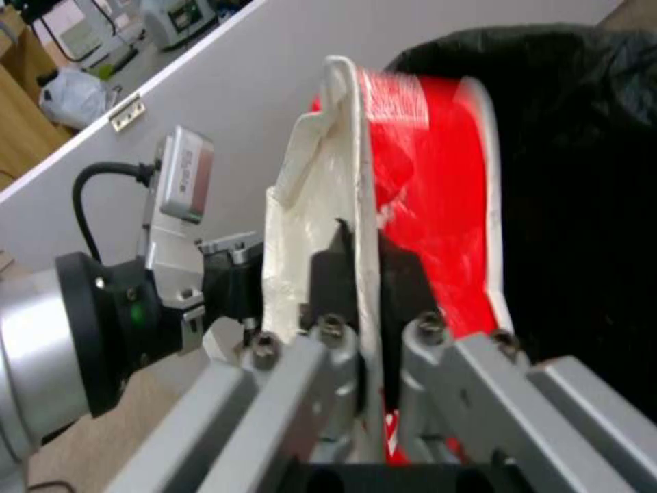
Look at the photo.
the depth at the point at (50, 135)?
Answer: The depth is 1.751m.
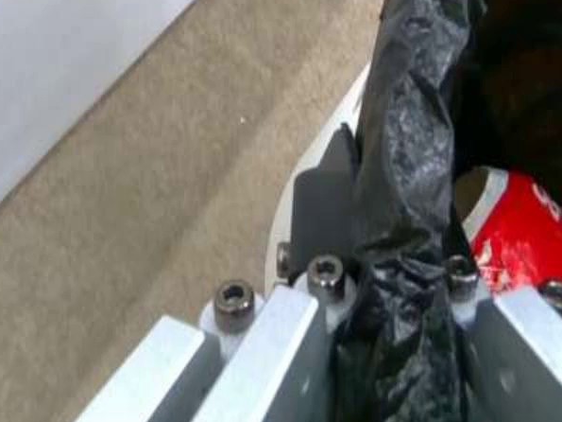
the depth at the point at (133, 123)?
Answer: The depth is 0.509m.
